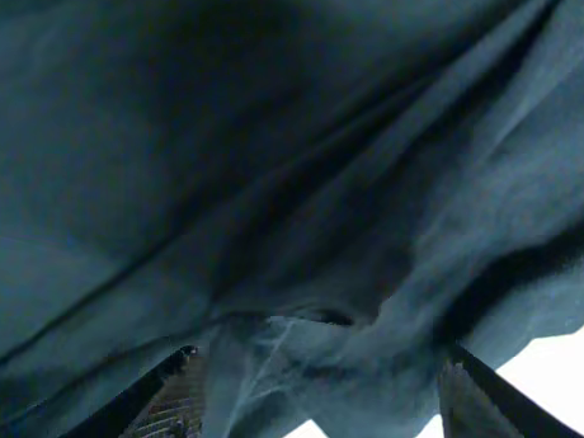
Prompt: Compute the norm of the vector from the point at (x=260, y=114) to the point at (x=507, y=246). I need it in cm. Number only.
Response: 9.8

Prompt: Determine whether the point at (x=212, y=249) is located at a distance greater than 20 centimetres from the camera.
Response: no

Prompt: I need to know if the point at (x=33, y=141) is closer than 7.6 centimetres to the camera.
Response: no

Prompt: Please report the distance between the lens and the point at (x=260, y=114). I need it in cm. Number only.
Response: 14.0

